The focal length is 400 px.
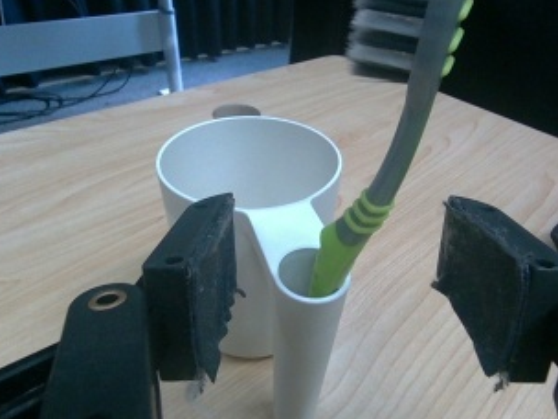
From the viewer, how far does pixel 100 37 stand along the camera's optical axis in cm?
152.3

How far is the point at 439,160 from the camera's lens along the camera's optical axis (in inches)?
14.20

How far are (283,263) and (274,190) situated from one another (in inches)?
3.58

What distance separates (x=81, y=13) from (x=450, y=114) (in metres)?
2.020

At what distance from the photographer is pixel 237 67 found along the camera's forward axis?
2283mm

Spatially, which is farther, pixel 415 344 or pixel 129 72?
pixel 129 72

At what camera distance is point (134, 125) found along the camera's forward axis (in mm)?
390

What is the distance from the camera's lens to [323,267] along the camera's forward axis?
0.400ft

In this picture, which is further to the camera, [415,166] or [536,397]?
[415,166]

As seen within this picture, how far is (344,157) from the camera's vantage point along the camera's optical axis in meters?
0.359

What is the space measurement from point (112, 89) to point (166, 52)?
46.1 cm

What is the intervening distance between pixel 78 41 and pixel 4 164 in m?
1.389

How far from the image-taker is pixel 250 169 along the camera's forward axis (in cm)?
21.1

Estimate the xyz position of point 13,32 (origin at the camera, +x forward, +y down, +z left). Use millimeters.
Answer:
(1363, -583, 870)

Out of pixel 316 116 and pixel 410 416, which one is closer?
pixel 410 416

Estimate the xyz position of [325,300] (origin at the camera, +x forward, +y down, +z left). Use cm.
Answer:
(12.3, 2.8, -1.5)

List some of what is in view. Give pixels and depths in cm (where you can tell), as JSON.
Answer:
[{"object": "narrow white tube", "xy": [309, 351], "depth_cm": 13.7}, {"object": "toothbrush", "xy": [395, 158]}, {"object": "white cup", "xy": [248, 166], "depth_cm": 21.0}]

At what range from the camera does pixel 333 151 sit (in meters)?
0.177
